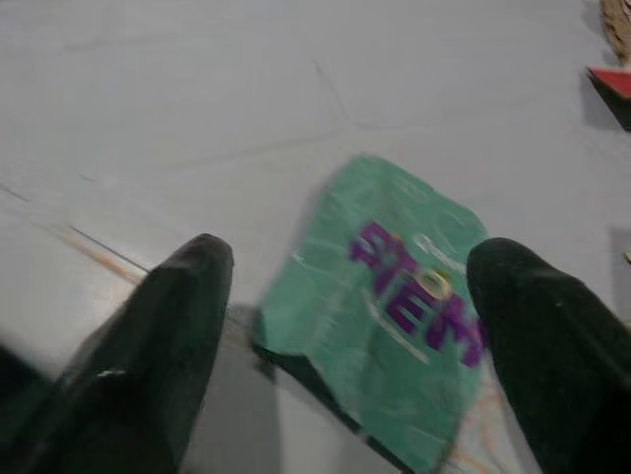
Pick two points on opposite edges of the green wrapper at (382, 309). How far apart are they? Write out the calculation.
Real size: about 6.6 cm
Opposite edges: (287, 257), (482, 363)
Apparent size = sqrt((482 - 287)^2 + (363 - 257)^2) = 222 px
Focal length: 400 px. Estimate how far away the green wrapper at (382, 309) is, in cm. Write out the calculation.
Depth = focal length * real size / apparent size = 400 * 6.6 / 222 = 11.9 cm
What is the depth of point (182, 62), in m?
0.20
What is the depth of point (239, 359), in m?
0.11
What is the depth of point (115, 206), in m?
0.14
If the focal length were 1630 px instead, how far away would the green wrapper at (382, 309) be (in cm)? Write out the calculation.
Depth = focal length * real size / apparent size = 1630 * 6.6 / 222 = 48.5 cm
